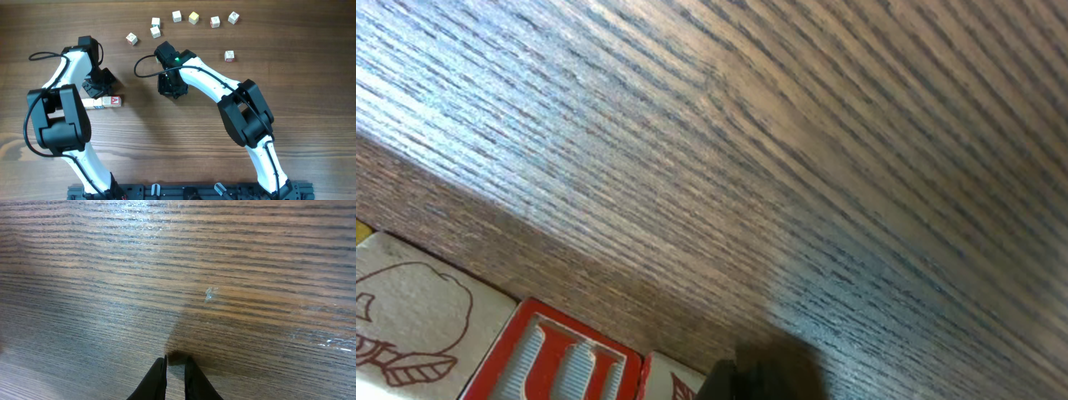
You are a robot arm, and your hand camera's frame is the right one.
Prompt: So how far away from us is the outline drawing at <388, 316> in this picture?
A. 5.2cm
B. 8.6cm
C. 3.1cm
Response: B.

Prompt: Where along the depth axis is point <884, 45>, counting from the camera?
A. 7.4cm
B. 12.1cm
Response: A.

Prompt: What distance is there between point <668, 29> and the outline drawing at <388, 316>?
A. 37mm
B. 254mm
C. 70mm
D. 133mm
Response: C.

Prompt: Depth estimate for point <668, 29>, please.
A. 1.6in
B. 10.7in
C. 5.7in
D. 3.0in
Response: D.

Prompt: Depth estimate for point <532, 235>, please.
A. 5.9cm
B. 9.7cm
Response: B.

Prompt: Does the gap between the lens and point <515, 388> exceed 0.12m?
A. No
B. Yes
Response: A.

